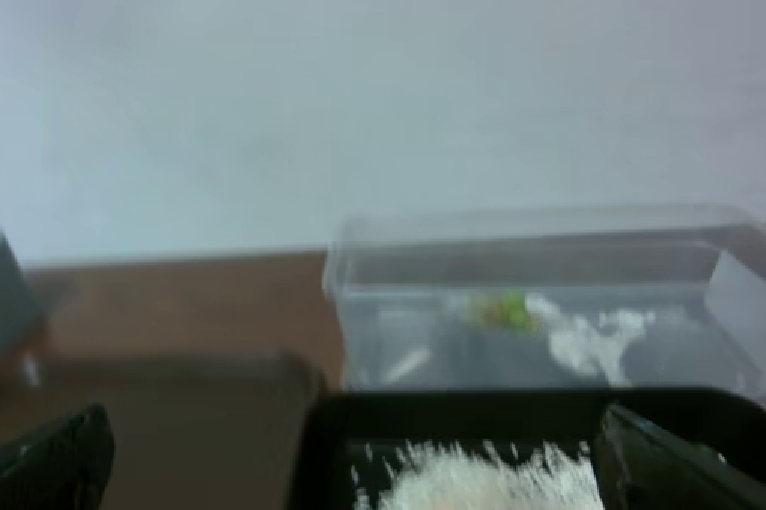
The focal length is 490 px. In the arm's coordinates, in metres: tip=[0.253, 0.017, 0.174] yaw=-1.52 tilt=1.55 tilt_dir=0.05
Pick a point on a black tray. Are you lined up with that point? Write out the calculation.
Black tray: at (473, 414)
Spot straight below the gripper: below the picture
Error right in the picture ≈ 0.063 m
Error up in the picture ≈ 0.175 m
Picture right, in the arm's axes = (cos(yaw), sin(yaw)) = (cos(-1.52), sin(-1.52)) = (0.051, -0.999)
Picture up, in the arm's axes = (-sin(yaw), cos(yaw)) = (0.999, 0.051)
Move = error right · picture right + error up · picture up = 0.063 · (0.051, -0.999) + 0.175 · (0.999, 0.051) = (0.178, -0.054) m
Target = tip + move = (0.253, 0.017) + (0.178, -0.054) = (0.431, -0.037) m
Distance to move = √(0.178² + (-0.054)²) = 0.186 m
Lined up (within 0.02 m)? 0.186 ≥ 0.02, so no
